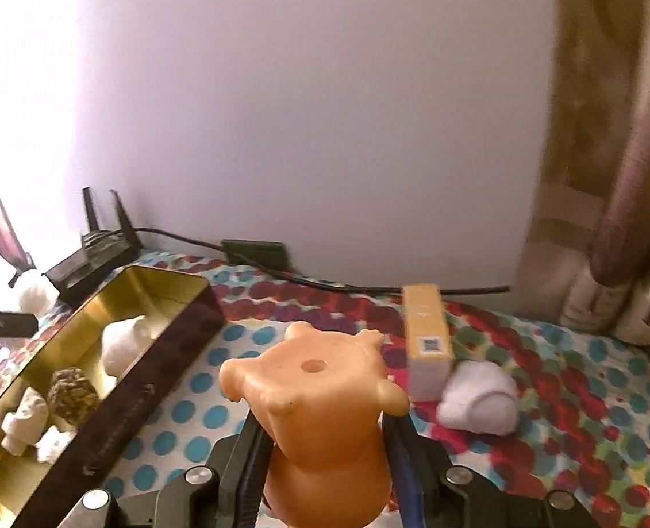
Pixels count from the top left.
Operator: Using depth, how far is the dotted tablecloth @ (192, 416) from the yellow box @ (425, 342)? Answer in centimetres. Use a full sentence.
Robot: distance from the dotted tablecloth @ (192, 416) to the yellow box @ (425, 342) is roughly 20.1 centimeters
Operator: Tell me if the point at (458, 158) is nearer to the camera than 20 centimeters.
Robot: no
Operator: Using depth, how far is the point at (446, 84) from the point at (458, 158)? Answer in centimetres. Use a full sentence.
Robot: The 3D distance between the point at (446, 84) and the point at (458, 158) comes to 6.5 centimeters.
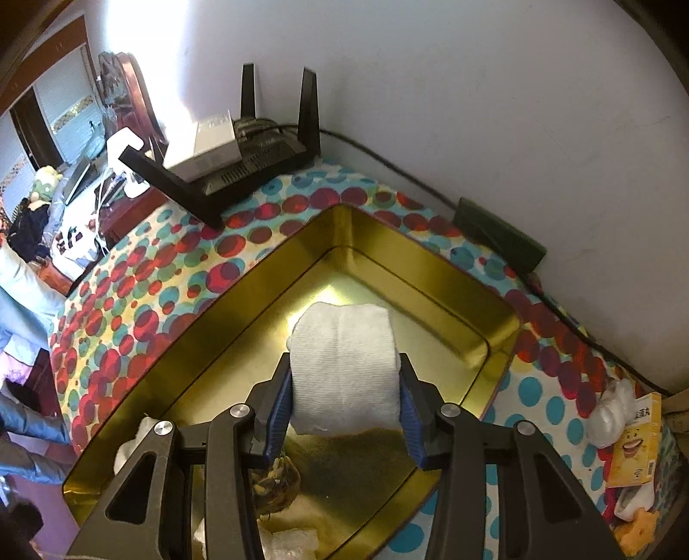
Operator: Using depth, how far is the thick rolled white towel @ (345, 366) from the point at (178, 220)? Answer in centimetres. Use a full sentence.
Robot: distance from the thick rolled white towel @ (345, 366) to the point at (178, 220) is roughly 27.5 centimeters
Operator: Tell me if the point at (478, 114) is nearer to the camera than 8 centimeters.
Robot: no
Operator: Using depth, how far is the point at (253, 178) from the point at (478, 114)? Answer in centimetres. Use a full sentence.
Robot: The 3D distance between the point at (253, 178) and the point at (478, 114) comes to 22.9 centimeters.
